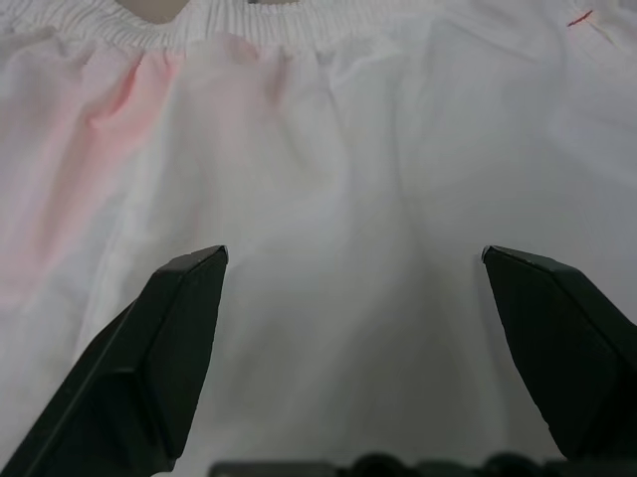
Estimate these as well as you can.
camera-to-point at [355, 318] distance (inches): 4
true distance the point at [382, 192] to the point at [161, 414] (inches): 3
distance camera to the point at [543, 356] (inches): 3
